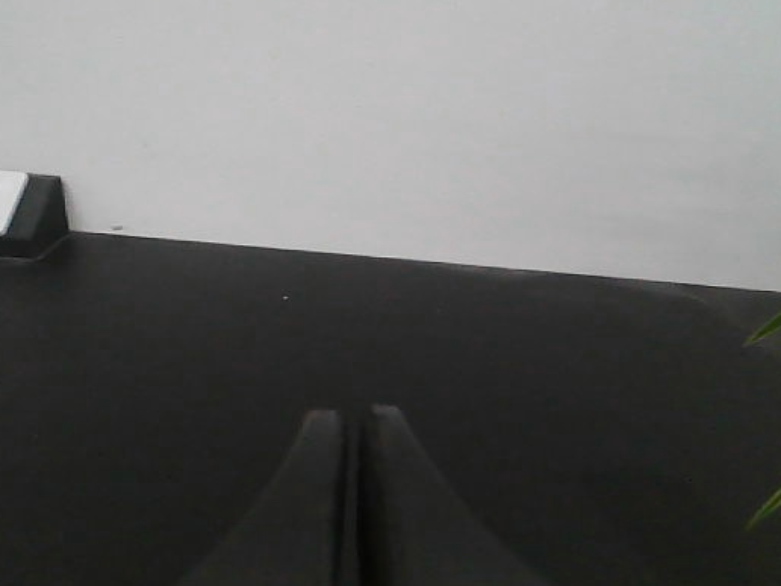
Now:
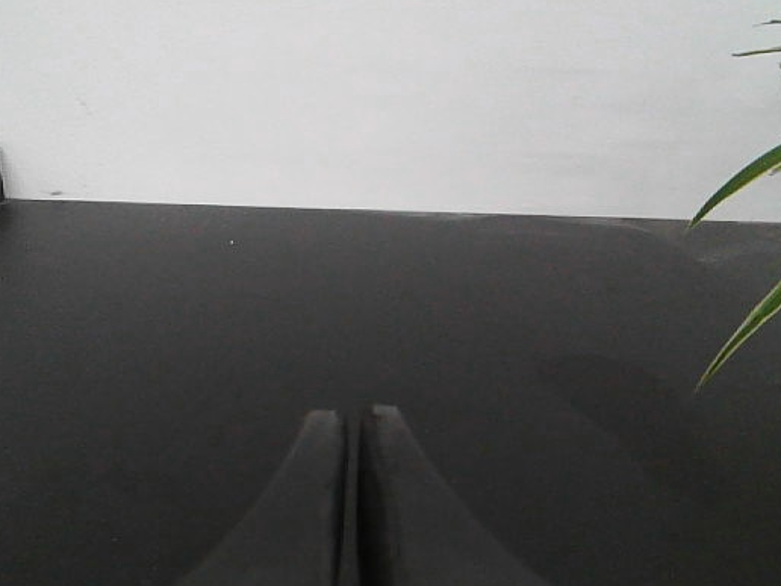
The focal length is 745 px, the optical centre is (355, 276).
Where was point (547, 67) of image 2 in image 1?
[614, 131]
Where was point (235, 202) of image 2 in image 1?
[290, 245]
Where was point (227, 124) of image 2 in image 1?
[287, 172]
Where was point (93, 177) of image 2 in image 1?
[153, 215]
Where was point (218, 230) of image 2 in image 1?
[273, 282]
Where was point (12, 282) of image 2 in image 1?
[75, 339]
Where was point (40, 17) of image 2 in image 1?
[110, 62]
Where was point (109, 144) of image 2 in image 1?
[171, 185]
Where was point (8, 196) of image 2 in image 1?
[72, 229]
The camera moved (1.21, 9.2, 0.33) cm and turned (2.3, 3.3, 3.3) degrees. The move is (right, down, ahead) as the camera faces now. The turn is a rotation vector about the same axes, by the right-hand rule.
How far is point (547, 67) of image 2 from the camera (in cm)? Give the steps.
Same point in image 1: (614, 131)
Lens distortion: small
Corrected for the turn = (614, 131) rotated by (-2.3, -3.3, -3.3) degrees = (557, 151)
Parallax in y = 151 − 67 = 84 px
Pixels from centre = 151 − 276 = -125 px
Depth = (focal length × move down − pixels from centre × move ahead) / parallax = (745 × 9.2 − (-125) × 0.33) / 84 = (6854 − (-41.25)) / 84 = 6895.25 / 84 = 82.1 cm
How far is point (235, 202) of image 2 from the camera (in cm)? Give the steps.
Same point in image 1: (290, 245)
Lens distortion: small
Corrected for the turn = (290, 245) rotated by (-2.3, -3.3, -3.3) degrees = (246, 280)
Parallax in y = 280 − 202 = 78 px
Pixels from centre = 280 − 276 = 4 px
Depth = (focal length × move down − pixels from centre × move ahead) / parallax = (745 × 9.2 − 4 × 0.33) / 78 = (6854 − 1.32) / 78 = 6852.68 / 78 = 87.9 cm
